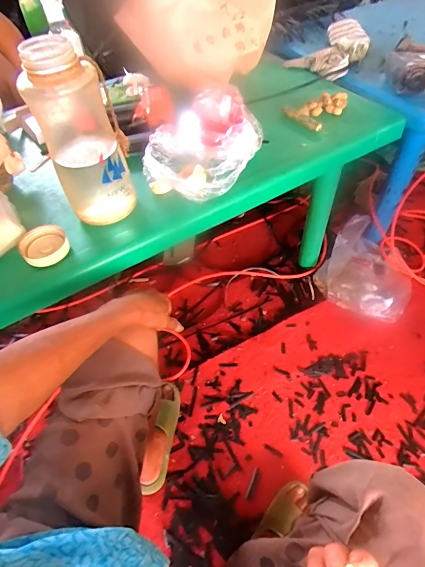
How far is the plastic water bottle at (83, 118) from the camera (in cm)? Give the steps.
Opposite edges: (36, 36), (120, 220)
Physical span ≈ 28.8 cm
Span in pixels = √((120 − 36)² + (220 − 36)²) = 202 px
Focal length ≈ 350 px
Depth = focal length × physical span / span in pixels = 350 × 28.8 / 202 = 49.9 cm
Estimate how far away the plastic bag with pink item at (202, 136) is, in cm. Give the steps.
Opposite edges: (152, 192), (250, 113)
Physical span ≈ 22.0 cm
Span in pixels = √((250 − 152)² + (192 − 113)²) = 126 px
Depth = focal length × physical span / span in pixels = 350 × 22.0 / 126 = 61.1 cm
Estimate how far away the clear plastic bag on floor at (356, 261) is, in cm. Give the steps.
Opposite edges: (332, 249), (411, 294)
Physical span ≈ 26.9 cm
Span in pixels = √((411 − 332)² + (294 − 249)²) = 91 px
Depth = focal length × physical span / span in pixels = 350 × 26.9 / 91 = 103.5 cm
